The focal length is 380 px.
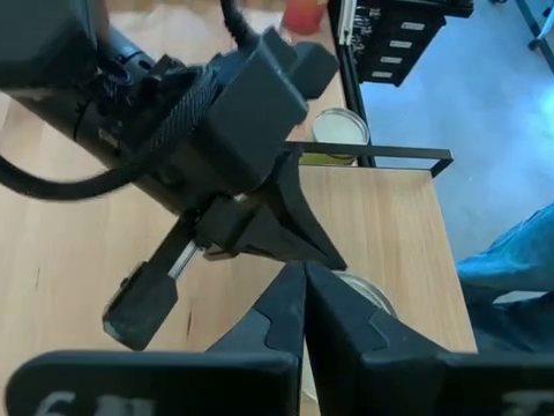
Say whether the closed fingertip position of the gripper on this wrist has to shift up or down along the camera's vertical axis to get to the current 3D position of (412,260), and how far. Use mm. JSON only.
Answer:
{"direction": "down", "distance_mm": 26}

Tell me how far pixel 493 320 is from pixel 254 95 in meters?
1.085

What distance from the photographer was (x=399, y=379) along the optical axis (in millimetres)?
46

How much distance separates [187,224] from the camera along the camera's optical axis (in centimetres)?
18.3

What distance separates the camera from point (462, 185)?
1.759 m

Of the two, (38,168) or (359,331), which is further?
(38,168)

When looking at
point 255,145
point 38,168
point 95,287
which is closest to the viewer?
point 255,145

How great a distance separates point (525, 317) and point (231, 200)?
99.2cm

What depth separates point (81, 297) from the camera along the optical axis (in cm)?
39.7

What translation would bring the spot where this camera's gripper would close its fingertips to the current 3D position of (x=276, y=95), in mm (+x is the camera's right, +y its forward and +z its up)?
(-7, 32, 63)

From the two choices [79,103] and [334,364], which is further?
[79,103]

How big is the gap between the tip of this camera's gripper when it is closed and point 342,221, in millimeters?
230

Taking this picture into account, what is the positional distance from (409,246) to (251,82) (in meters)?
0.252

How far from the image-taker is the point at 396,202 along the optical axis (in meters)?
0.354

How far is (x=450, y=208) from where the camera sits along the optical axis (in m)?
1.681

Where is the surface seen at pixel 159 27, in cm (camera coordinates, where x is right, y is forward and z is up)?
(-18.8, 59.1, 28.9)

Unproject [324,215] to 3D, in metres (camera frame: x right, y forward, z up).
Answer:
(0.042, 0.332, -0.007)

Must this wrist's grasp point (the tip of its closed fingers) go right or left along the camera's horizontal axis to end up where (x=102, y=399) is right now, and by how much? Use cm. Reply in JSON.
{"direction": "left", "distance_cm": 2.3}

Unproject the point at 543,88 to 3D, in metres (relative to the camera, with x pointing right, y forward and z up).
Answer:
(1.556, 2.229, 0.700)

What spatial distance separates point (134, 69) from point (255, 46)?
0.067m

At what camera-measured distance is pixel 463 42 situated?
2278 millimetres

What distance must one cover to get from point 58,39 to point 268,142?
0.074 meters

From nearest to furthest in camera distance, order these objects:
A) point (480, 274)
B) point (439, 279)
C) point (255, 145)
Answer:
point (255, 145) < point (439, 279) < point (480, 274)

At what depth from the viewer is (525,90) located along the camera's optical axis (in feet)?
7.174

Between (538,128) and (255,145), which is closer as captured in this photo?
(255,145)

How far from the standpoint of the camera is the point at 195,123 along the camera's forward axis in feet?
0.413

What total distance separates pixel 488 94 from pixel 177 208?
2.364m
